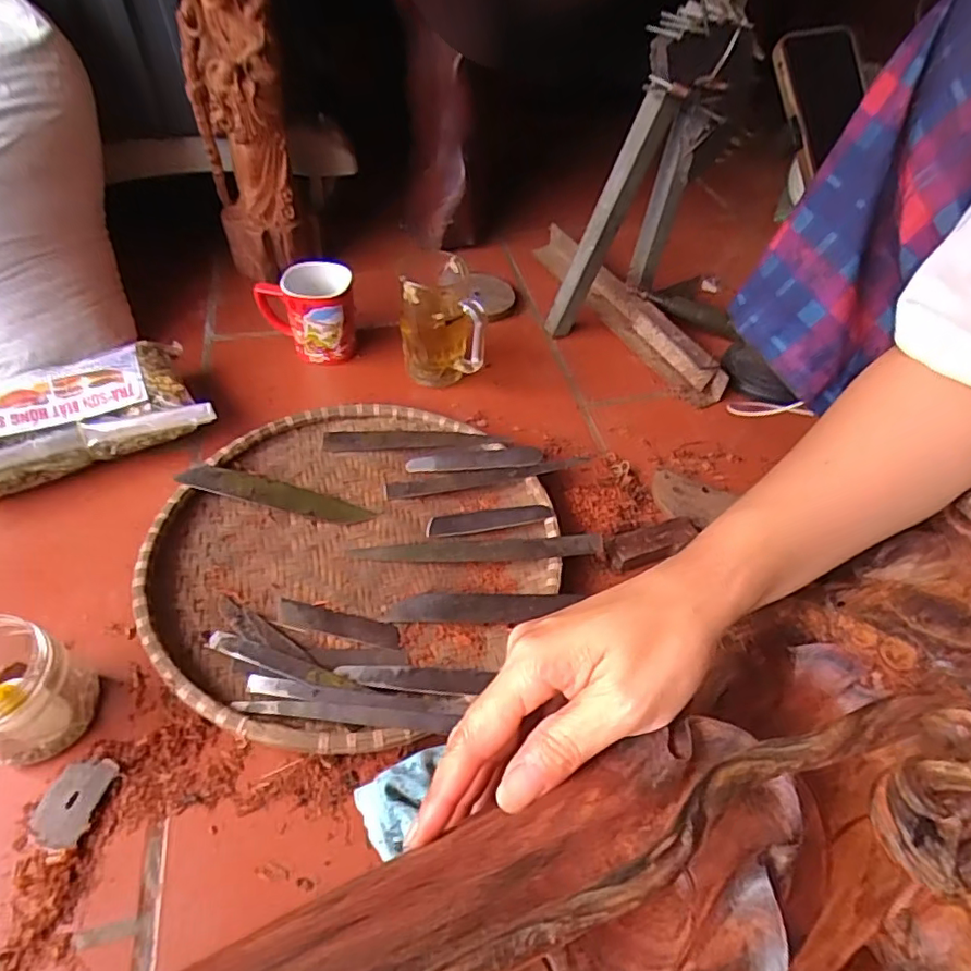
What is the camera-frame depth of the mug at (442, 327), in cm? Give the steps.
Edge pixels: (442, 252), (442, 387)
Actual span parallel to the image plane ≈ 14.7 cm
Span in the image = 387 - 252 = 135 px
Focal length ≈ 620 px
Depth = focal length * actual span / span in the image = 620 * 14.7 / 135 = 67.5 cm
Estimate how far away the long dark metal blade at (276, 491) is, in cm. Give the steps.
Edge pixels: (183, 472), (372, 519)
Actual span parallel to the image plane ≈ 17.9 cm
Span in the image = sqrt((372 - 183)^2 + (519 - 472)^2) = 195 px
Depth = focal length * actual span / span in the image = 620 * 17.9 / 195 = 56.9 cm
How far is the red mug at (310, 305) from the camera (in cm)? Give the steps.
Edge pixels: (313, 260), (313, 363)
Actual span parallel to the image plane ≈ 11.7 cm
Span in the image = 363 - 260 = 103 px
Depth = focal length * actual span / span in the image = 620 * 11.7 / 103 = 70.4 cm
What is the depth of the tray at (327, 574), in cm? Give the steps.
Edge pixels: (131, 580), (563, 580)
Actual span parallel to the image plane ≈ 36.9 cm
Span in the image = 563 - 131 = 432 px
Depth = focal length * actual span / span in the image = 620 * 36.9 / 432 = 53.0 cm
